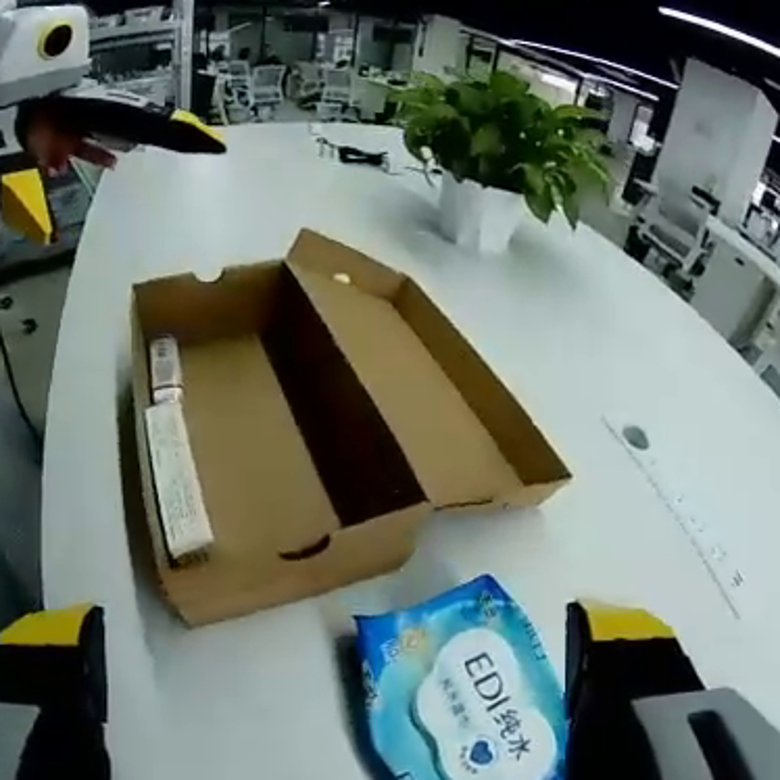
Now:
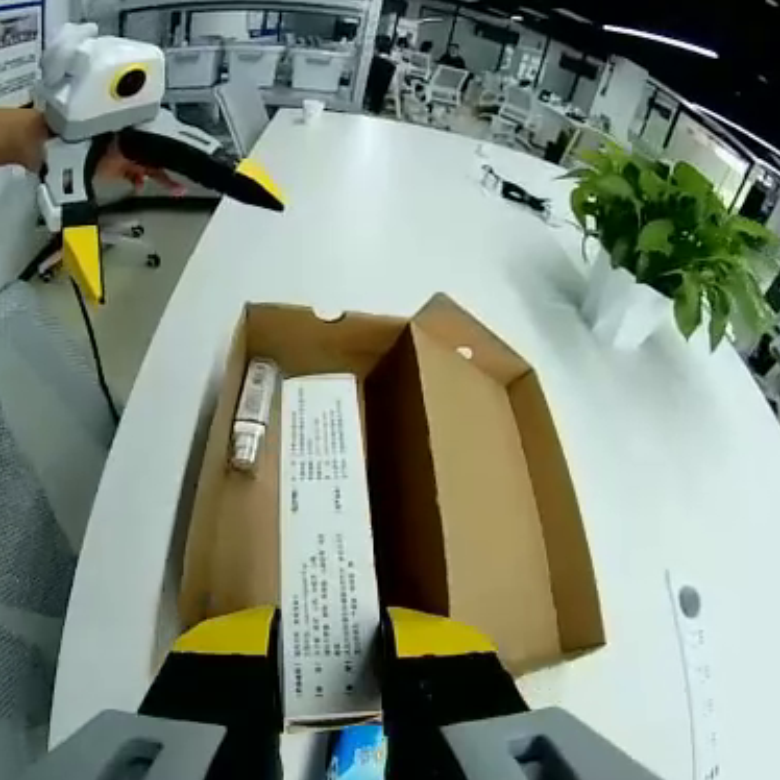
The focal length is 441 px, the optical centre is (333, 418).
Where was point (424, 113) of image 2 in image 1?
[250, 117]
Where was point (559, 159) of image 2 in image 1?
[389, 121]
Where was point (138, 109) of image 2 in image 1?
moved
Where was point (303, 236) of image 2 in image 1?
[165, 236]
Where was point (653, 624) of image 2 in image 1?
[610, 459]
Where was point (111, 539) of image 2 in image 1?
[67, 541]
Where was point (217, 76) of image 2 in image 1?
hidden
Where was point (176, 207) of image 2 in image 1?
[38, 270]
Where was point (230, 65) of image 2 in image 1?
hidden
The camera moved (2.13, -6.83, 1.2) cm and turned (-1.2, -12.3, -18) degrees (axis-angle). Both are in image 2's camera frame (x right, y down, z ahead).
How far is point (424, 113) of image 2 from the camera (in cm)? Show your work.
Same point in image 1: (250, 117)
Lens distortion: too large to triangulate
Depth ≈ 449.3 cm
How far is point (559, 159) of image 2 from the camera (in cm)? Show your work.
Same point in image 1: (389, 121)
Lens distortion: too large to triangulate
Depth ≈ 454.3 cm
